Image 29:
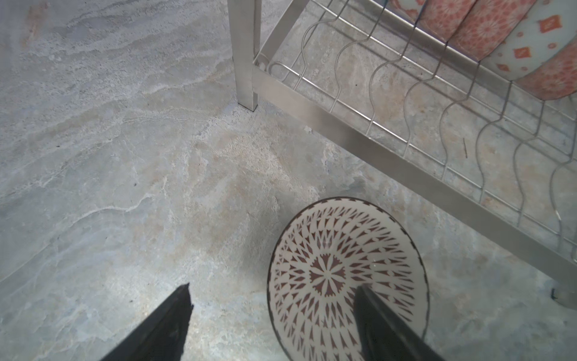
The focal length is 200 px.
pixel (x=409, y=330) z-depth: 65 mm.
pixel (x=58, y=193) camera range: 186 mm.
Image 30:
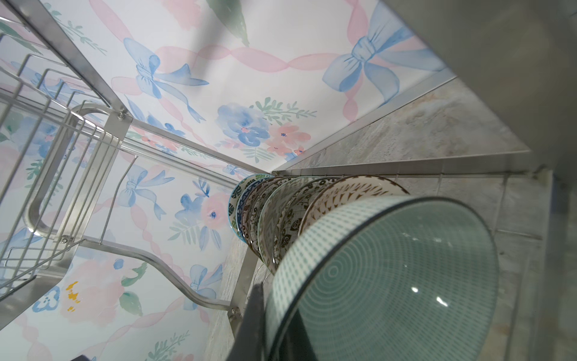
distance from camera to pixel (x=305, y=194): 182 mm.
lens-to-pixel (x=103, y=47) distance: 381 mm.
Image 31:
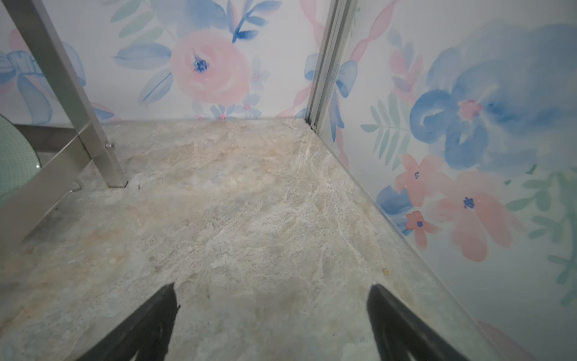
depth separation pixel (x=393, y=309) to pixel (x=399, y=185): 244 mm.
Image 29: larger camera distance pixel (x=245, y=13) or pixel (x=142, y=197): Pixel (x=142, y=197).
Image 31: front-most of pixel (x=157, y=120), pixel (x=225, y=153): Pixel (x=225, y=153).
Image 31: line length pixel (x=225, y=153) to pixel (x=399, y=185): 285 mm.
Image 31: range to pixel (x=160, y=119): 410 mm.
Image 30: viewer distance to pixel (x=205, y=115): 496 mm.
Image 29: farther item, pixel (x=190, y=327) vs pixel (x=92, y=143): Pixel (x=92, y=143).
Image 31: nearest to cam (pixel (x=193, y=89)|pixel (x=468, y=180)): Pixel (x=468, y=180).
